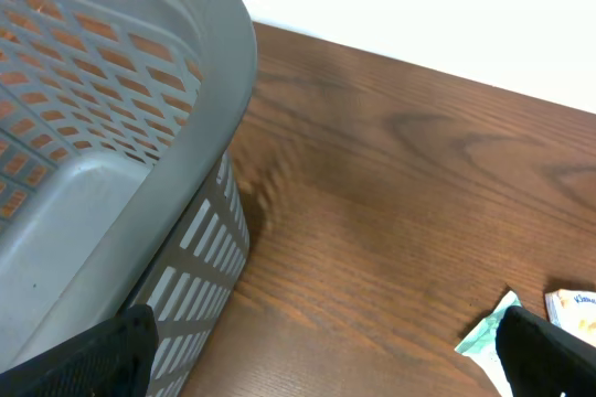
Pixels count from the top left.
viewer distance to the packet located at (x=478, y=345) - 13.9 in
claw alignment to the packet located at (x=478, y=345) - right: 6.1 in, down: 8.4 in
